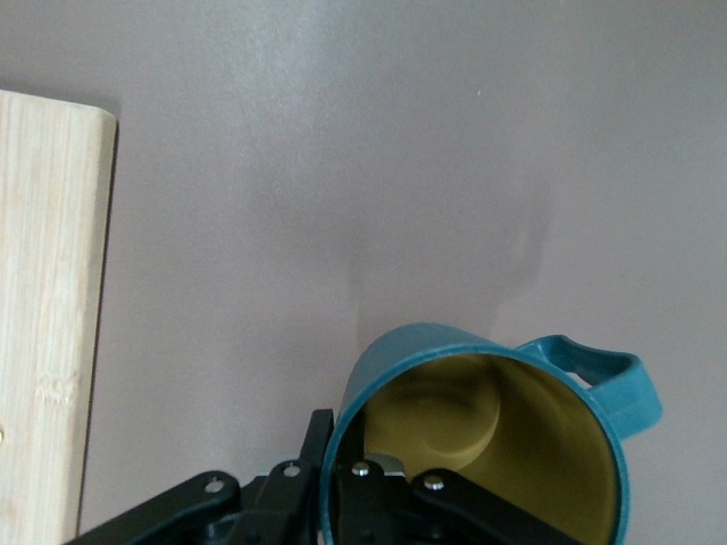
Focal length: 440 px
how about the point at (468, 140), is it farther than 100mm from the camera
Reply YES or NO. YES
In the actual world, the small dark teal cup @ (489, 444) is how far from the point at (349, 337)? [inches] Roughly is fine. 4in
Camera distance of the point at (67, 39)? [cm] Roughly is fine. 22cm
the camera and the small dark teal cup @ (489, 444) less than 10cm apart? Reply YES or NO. NO
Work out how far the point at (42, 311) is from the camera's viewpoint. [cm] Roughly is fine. 21cm
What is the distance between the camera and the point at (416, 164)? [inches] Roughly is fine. 10in
